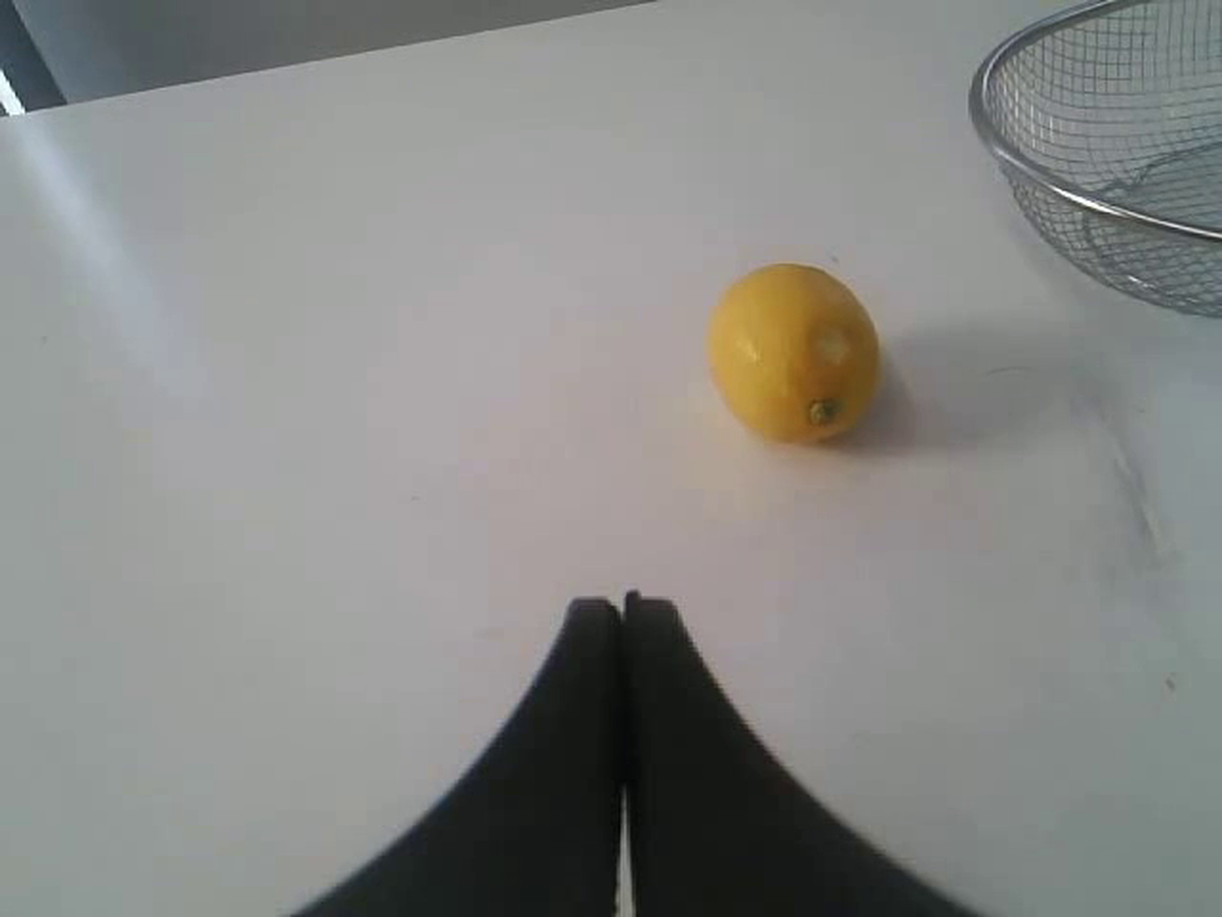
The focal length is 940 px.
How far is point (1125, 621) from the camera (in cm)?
25.4
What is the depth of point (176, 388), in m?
0.384
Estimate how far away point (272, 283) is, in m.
0.439
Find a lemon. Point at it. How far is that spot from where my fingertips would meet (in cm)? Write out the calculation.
Where the fingertips would meet: at (621, 666), depth ≈ 12.0 cm
Lemon: at (797, 352), depth ≈ 28.2 cm
Forward = object depth - fingertip depth = 28.2 - 12.0 = 16.2 cm
Right of the fingertips ≈ 5.5 cm
Down from the fingertips ≈ -5.1 cm
Total distance = √(forward² + right² + down²) = √(16.2² + 5.5² + (-5.1)²) = 17.9 cm
